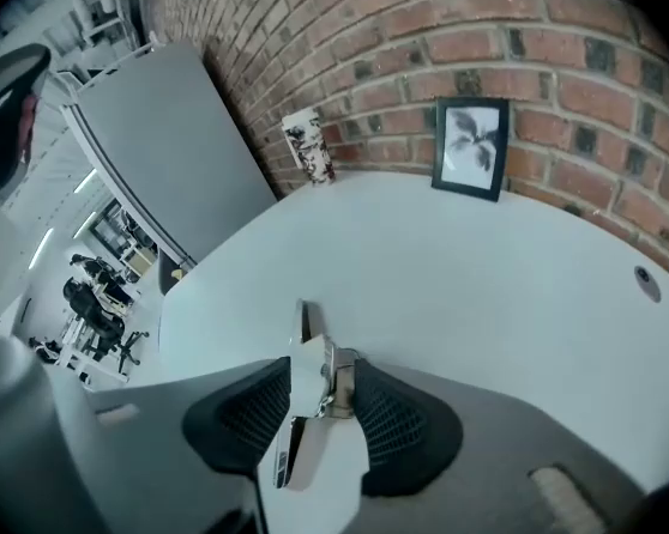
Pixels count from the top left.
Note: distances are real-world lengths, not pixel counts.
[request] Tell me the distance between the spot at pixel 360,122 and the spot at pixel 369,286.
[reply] 37.0 cm
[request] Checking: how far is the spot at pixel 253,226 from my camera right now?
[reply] 40.6 cm
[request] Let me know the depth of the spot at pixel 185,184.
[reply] 52.4 cm
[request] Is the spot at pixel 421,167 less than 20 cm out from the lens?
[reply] No
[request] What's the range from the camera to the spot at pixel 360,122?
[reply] 33.9 cm
